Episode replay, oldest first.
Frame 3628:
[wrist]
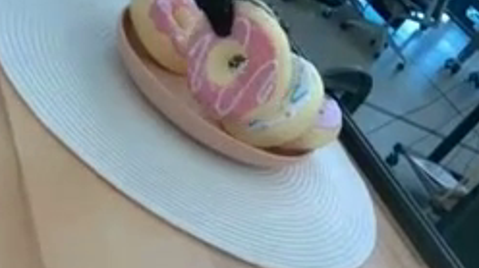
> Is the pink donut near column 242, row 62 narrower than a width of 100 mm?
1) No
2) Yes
2
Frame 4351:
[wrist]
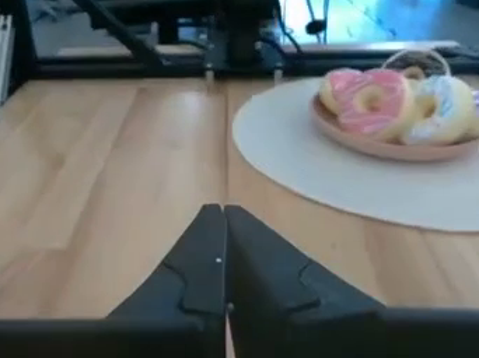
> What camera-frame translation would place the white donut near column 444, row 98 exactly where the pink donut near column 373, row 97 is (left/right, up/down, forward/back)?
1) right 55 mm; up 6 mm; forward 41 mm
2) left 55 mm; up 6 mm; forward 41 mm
2
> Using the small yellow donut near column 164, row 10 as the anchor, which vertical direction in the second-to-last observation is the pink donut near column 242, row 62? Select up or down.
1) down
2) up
1
